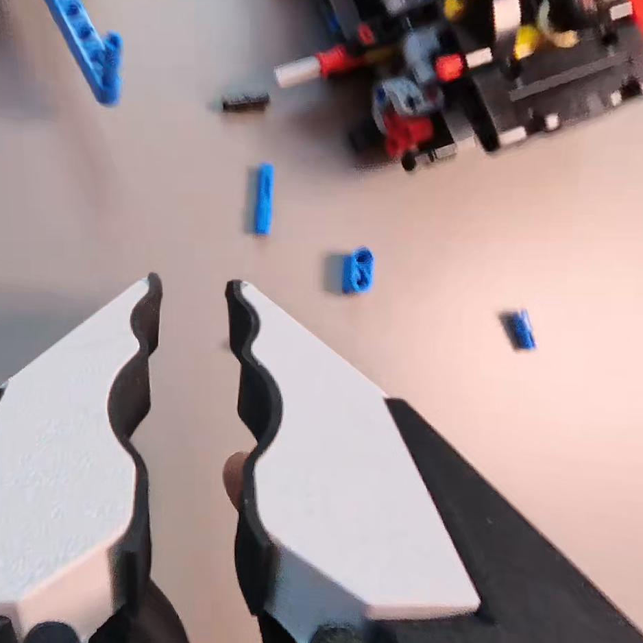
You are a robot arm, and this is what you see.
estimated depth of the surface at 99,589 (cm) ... 6.4
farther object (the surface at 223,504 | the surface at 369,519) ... surface at 223,504
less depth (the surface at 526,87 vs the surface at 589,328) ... surface at 526,87
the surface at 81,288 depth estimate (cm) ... 16.4
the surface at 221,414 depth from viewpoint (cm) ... 17.6
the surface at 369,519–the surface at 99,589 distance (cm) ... 3.6
